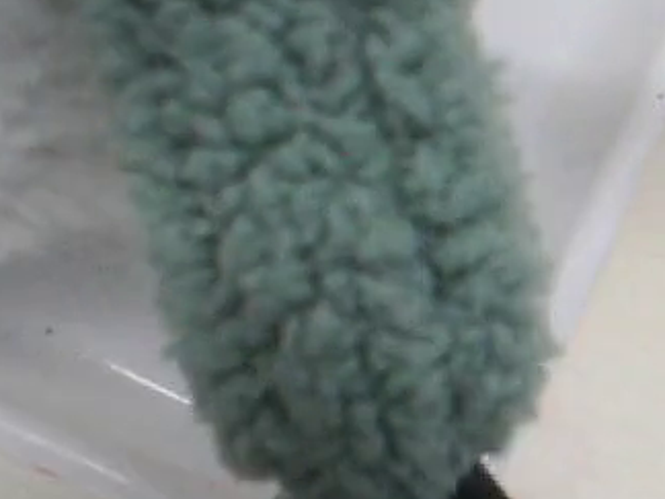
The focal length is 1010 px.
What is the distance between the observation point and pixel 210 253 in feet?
0.28

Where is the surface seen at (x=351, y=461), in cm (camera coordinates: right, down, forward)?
(0.2, 1.9, 8.8)

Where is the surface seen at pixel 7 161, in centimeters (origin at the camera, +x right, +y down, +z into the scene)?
(-3.0, -0.8, 9.6)

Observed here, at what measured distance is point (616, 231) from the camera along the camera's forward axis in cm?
19.5

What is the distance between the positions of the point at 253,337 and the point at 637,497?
0.12m

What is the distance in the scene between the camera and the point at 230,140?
8.3 centimetres

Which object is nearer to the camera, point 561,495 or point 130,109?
point 130,109

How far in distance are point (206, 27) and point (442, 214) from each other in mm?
25

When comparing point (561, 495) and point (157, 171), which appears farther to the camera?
point (561, 495)

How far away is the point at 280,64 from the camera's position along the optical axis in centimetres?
8.2

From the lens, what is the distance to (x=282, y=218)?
0.273 feet

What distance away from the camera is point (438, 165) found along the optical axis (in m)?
0.09

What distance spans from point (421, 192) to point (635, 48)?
0.438 feet

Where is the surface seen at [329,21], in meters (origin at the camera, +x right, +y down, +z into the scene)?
(0.000, -0.018, 0.082)

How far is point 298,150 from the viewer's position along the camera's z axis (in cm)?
8.3

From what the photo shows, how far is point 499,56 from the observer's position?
19.8 cm

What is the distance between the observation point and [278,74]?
82 millimetres

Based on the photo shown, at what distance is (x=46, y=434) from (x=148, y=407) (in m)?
0.02

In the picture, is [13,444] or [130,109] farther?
[13,444]
